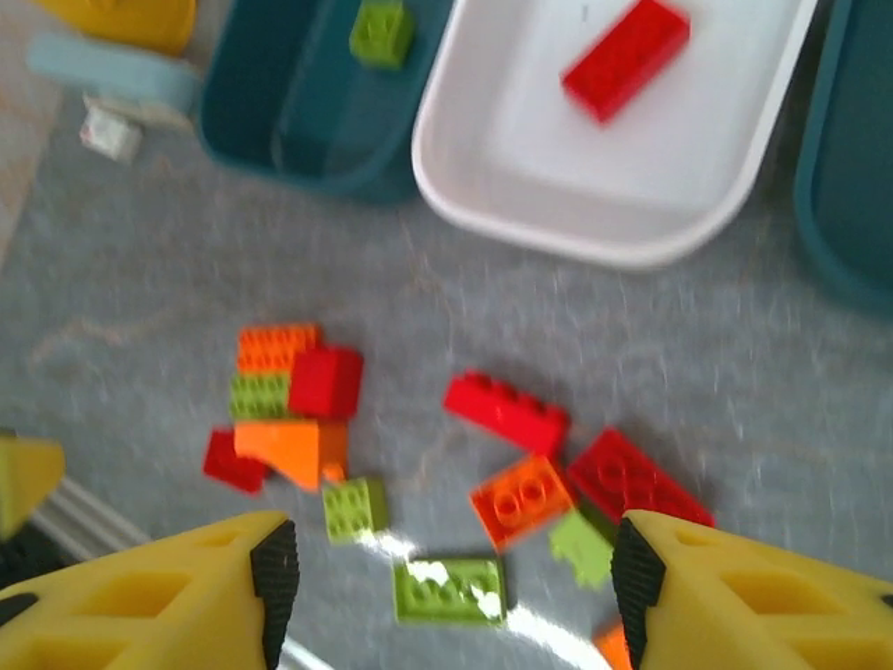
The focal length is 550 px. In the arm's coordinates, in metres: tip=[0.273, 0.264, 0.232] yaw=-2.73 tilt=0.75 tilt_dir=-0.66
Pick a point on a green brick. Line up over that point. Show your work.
Green brick: pixel (436, 589)
Going straight down, the gripper lands at: (612, 471)
Offset right in the picture ~ -0.100 m
Offset up in the picture ~ -0.067 m
Picture right, in the arm's axes = (cos(yaw), sin(yaw)) = (cos(-2.73), sin(-2.73)) = (-0.916, -0.400)
Picture up, in the arm's axes = (-sin(yaw), cos(yaw)) = (0.400, -0.916)
Move = offset right * picture right + offset up * picture up = -0.100 * (-0.916, -0.400) + (-0.067) * (0.400, -0.916) = (0.065, 0.101) m
Goal = tip + move = (0.273, 0.264) + (0.065, 0.101) = (0.338, 0.365) m
Length of the move = sqrt(0.065**2 + 0.101**2) = 0.120 m
Lined up already (within 0.02 m)? 0.120 >= 0.02, so no
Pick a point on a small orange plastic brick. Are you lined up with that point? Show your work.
Small orange plastic brick: pixel (516, 501)
Going straight down, the gripper lands at: (612, 471)
Offset right in the picture ~ -0.048 m
Offset up in the picture ~ -0.016 m
Picture right, in the arm's axes = (cos(yaw), sin(yaw)) = (cos(-2.73), sin(-2.73)) = (-0.916, -0.400)
Picture up, in the arm's axes = (-sin(yaw), cos(yaw)) = (0.400, -0.916)
Move = offset right * picture right + offset up * picture up = -0.048 * (-0.916, -0.400) + (-0.016) * (0.400, -0.916) = (0.038, 0.034) m
Goal = tip + move = (0.273, 0.264) + (0.038, 0.034) = (0.311, 0.298) m
Length of the move = sqrt(0.038**2 + 0.034**2) = 0.051 m
Lined up (within 0.02 m)? 0.051 >= 0.02, so no
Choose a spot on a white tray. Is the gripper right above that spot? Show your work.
White tray: pixel (512, 164)
Going straight down, the gripper lands at: (612, 471)
Offset right in the picture ~ -0.050 m
Offset up in the picture ~ 0.178 m
Picture right, in the arm's axes = (cos(yaw), sin(yaw)) = (cos(-2.73), sin(-2.73)) = (-0.916, -0.400)
Picture up, in the arm's axes = (-sin(yaw), cos(yaw)) = (0.400, -0.916)
Move = offset right * picture right + offset up * picture up = -0.050 * (-0.916, -0.400) + 0.178 * (0.400, -0.916) = (0.117, -0.143) m
Goal = tip + move = (0.273, 0.264) + (0.117, -0.143) = (0.390, 0.121) m
Length of the move = sqrt(0.117**2 + (-0.143)**2) = 0.185 m
Lined up (within 0.02 m)? 0.185 >= 0.02, so no
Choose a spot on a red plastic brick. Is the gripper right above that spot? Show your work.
Red plastic brick: pixel (649, 35)
Going straight down, the gripper lands at: (612, 471)
Offset right in the picture ~ 0.033 m
Offset up in the picture ~ 0.222 m
Picture right, in the arm's axes = (cos(yaw), sin(yaw)) = (cos(-2.73), sin(-2.73)) = (-0.916, -0.400)
Picture up, in the arm's axes = (-sin(yaw), cos(yaw)) = (0.400, -0.916)
Move = offset right * picture right + offset up * picture up = 0.033 * (-0.916, -0.400) + 0.222 * (0.400, -0.916) = (0.059, -0.217) m
Goal = tip + move = (0.273, 0.264) + (0.059, -0.217) = (0.332, 0.047) m
Length of the move = sqrt(0.059**2 + (-0.217)**2) = 0.225 m
Lined up (within 0.02 m)? 0.225 >= 0.02, so no
